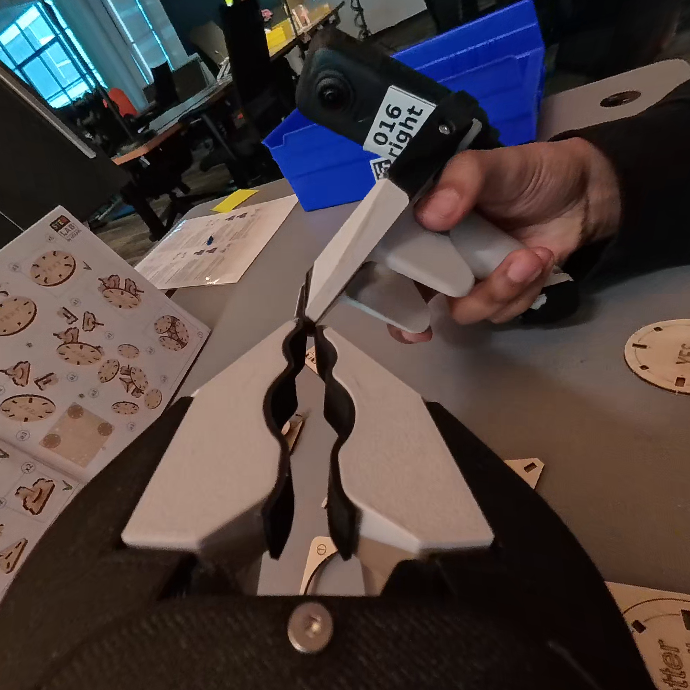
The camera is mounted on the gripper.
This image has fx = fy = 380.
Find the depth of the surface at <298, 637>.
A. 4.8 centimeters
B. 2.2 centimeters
A

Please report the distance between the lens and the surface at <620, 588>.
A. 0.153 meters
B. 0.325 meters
A

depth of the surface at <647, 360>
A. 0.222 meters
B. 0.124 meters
A

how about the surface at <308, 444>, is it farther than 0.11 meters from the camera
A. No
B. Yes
B

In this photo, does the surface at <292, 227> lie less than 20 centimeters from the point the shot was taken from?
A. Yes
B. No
B

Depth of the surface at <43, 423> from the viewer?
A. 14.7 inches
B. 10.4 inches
B

